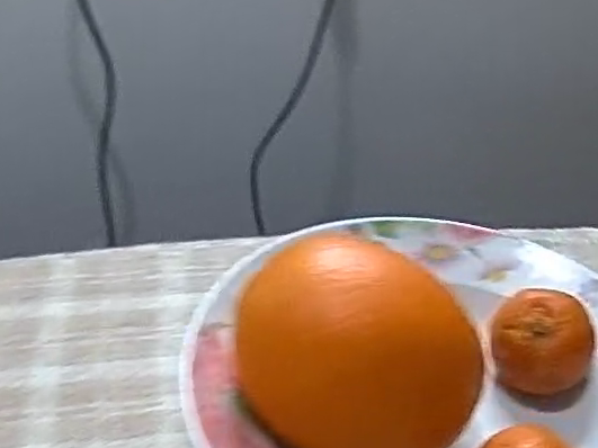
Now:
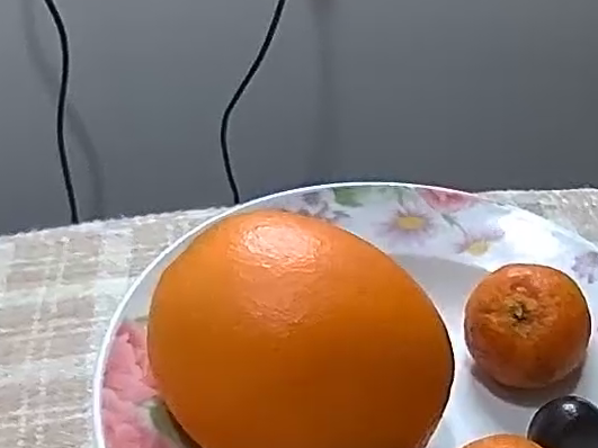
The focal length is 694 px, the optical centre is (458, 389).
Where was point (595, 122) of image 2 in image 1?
[592, 167]
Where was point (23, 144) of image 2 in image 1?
[62, 172]
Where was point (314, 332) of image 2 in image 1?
[381, 332]
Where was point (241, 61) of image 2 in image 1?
[270, 103]
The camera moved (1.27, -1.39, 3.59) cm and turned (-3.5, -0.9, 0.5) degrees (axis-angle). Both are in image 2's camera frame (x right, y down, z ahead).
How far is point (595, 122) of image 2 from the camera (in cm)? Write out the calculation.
Match in image 1: (592, 167)
Lens distortion: too large to triangulate
Estimated depth: about 52.3 cm
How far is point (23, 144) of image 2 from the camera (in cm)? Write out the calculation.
Match in image 1: (62, 172)
Lens distortion: too large to triangulate
Estimated depth: about 36.2 cm
